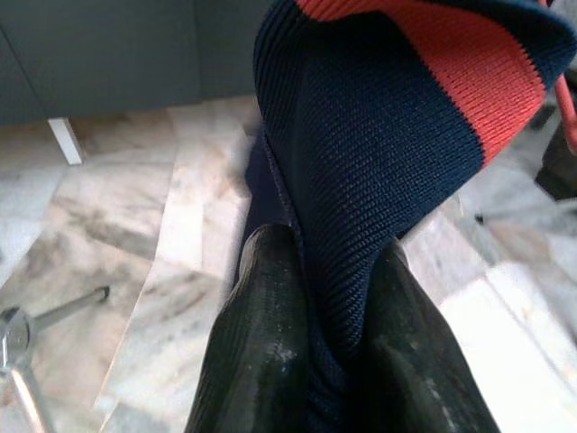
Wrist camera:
- camera depth of the point at (17, 243) (cm): 88.9
- closer one (the point at (170, 157), the point at (468, 144)): point at (468, 144)
- the point at (363, 56) distance from the point at (65, 229) (cm): 104.4
- more distant: the point at (147, 371) or the point at (151, 213): point at (151, 213)
- depth at the point at (363, 56) (cm): 6.2
- depth reading for the point at (65, 229) (cm): 92.1
- direct distance the point at (147, 371)–the point at (170, 157) (cm): 62.3
- distance from the point at (17, 243) to the point at (468, 144) (cm): 109.0
